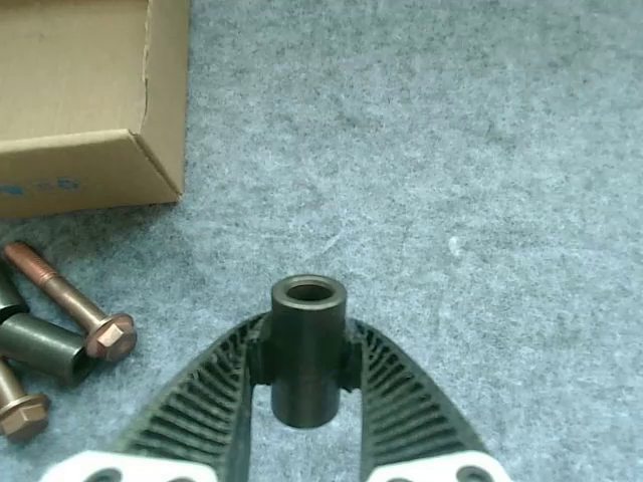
* **straight-line distance the spot at (81, 211) to the spot at (240, 402) (centimeters):** 16.2
* **range to the spot at (240, 402) (centimeters):** 9.2
* **the spot at (520, 337) camera depth (centimeters):** 18.6
* **which farther the spot at (532, 323) or the spot at (544, 128):** spot at (544, 128)
* **range to the spot at (45, 158) (centimeters):** 16.8
* **distance from camera to the spot at (81, 211) (centimeters):** 21.1
